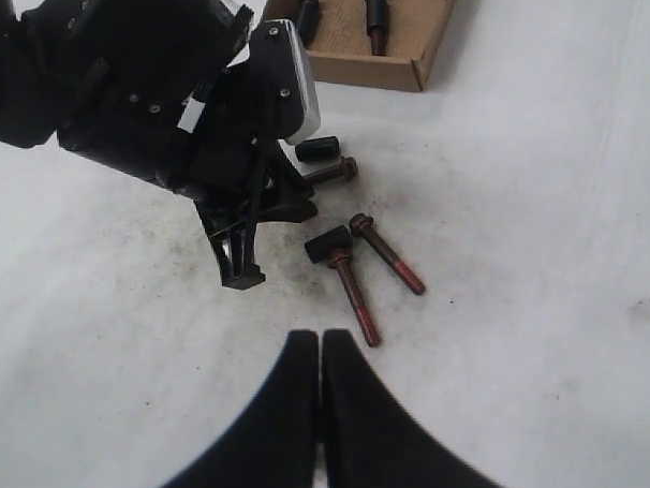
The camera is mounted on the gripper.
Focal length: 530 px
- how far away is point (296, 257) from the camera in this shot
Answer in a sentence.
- That's 412 millimetres.
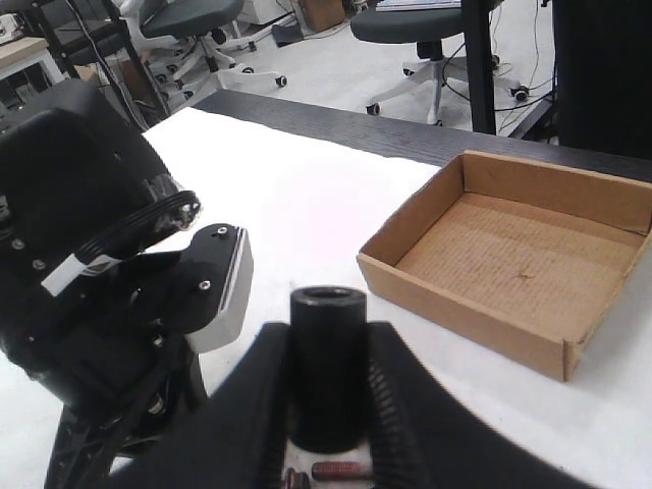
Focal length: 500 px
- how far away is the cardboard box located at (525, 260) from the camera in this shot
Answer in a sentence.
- That's 374 millimetres.
